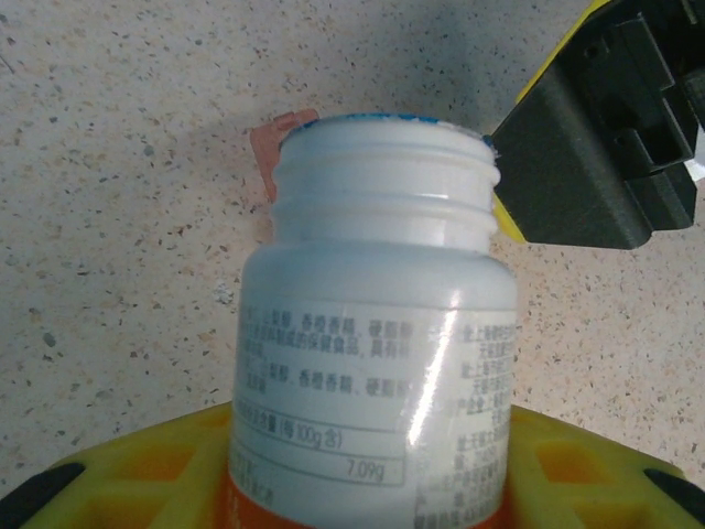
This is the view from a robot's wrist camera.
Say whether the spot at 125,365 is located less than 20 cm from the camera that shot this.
Yes.

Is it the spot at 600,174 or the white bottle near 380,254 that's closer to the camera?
The white bottle near 380,254.

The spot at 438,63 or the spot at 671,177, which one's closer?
The spot at 671,177.

